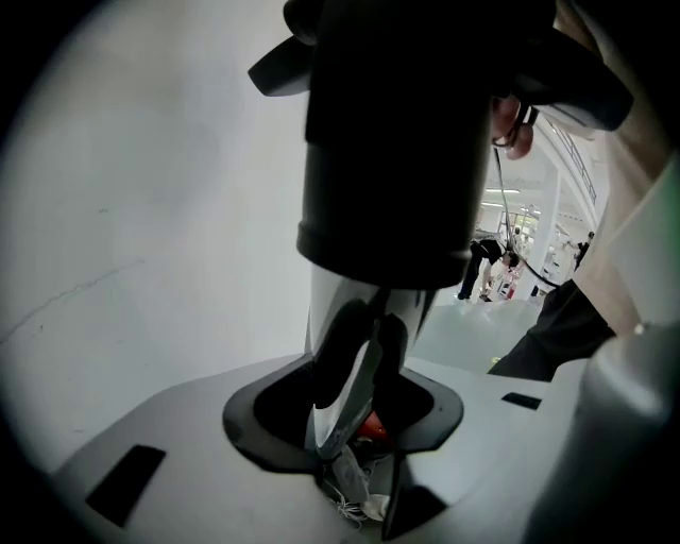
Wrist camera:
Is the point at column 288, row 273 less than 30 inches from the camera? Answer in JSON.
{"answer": true}
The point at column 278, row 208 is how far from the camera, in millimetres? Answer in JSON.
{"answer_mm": 395}
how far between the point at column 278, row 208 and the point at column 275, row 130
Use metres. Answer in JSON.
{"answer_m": 0.194}
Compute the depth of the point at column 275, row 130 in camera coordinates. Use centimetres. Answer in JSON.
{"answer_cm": 27.9}
